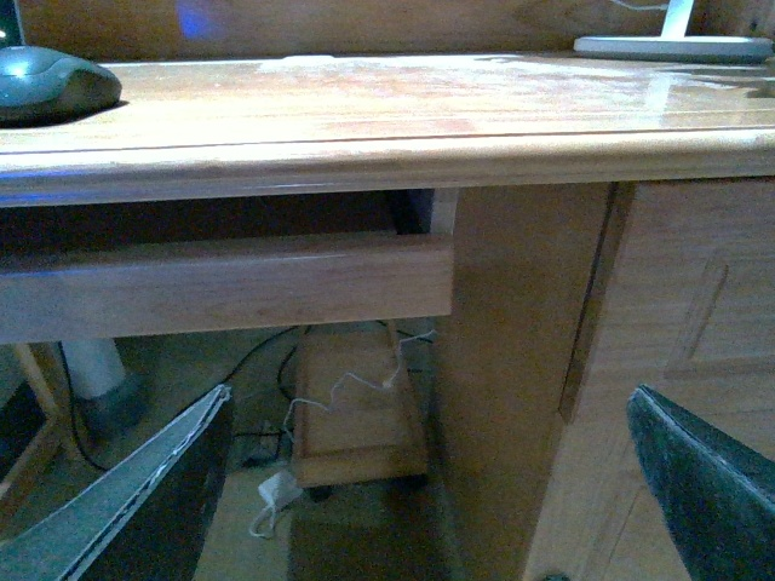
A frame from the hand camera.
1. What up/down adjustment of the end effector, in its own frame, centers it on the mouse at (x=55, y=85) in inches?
It's 1.5 in up.
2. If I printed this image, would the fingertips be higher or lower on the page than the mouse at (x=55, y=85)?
In the image, the fingertips appear lower than the mouse at (x=55, y=85).
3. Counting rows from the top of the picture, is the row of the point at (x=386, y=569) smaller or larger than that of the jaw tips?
The row number is larger for the point at (x=386, y=569).
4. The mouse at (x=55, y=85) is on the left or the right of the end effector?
The mouse at (x=55, y=85)? left.
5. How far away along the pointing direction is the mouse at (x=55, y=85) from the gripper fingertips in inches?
Around 8.6 in forward.
